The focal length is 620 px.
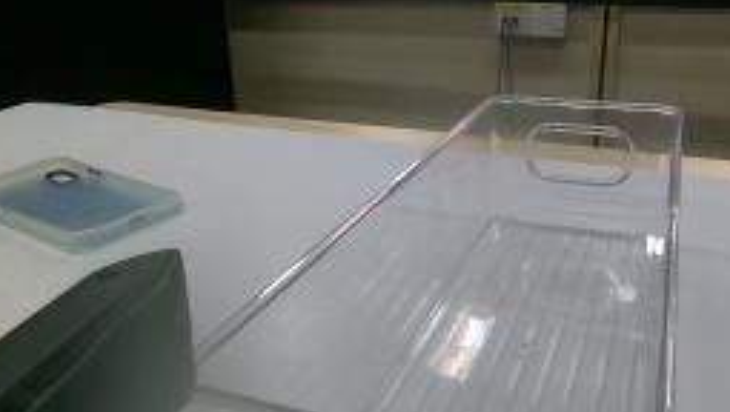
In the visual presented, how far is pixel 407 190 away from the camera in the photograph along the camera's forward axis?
23.3 centimetres

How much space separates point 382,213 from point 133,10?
55.95 inches

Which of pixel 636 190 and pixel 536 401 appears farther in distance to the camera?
pixel 636 190

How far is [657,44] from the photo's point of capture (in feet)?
4.519

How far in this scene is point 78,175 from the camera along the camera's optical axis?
0.481 m

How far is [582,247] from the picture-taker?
1.046ft

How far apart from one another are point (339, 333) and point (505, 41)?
1.424 meters

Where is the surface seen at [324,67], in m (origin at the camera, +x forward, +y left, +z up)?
(1.736, 0.103, 0.377)

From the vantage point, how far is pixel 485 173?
0.333m

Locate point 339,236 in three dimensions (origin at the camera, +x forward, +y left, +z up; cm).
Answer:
(18.8, 0.7, -0.9)

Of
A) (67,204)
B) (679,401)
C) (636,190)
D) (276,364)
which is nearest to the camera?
(276,364)

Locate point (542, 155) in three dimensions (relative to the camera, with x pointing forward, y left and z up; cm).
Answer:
(33.3, -9.8, 2.7)

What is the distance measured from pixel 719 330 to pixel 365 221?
0.162m

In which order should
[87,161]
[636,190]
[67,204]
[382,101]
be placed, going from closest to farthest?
[636,190]
[67,204]
[87,161]
[382,101]

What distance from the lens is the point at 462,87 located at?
159.4 cm

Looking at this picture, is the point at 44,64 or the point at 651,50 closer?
the point at 651,50

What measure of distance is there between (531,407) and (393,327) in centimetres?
6.0

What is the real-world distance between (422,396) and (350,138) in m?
0.313

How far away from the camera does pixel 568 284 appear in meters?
0.287

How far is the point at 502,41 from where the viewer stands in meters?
1.503

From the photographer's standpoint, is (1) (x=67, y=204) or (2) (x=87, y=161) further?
(2) (x=87, y=161)

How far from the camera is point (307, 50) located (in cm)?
173.6

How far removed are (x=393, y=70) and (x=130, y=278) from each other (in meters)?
1.621
